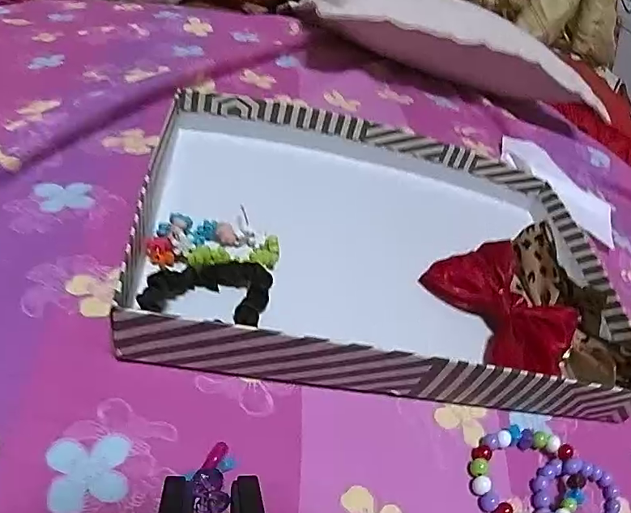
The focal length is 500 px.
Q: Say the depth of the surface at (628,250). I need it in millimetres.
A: 493 millimetres, roughly.
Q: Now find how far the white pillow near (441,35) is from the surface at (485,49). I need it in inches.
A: Close to 2.5 inches.
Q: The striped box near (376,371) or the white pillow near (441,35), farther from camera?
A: The white pillow, I'd say.
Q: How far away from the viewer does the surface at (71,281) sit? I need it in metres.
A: Maybe 0.245 metres.
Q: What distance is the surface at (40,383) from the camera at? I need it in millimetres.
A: Around 196 millimetres.
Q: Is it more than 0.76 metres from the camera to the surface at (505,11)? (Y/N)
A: Y
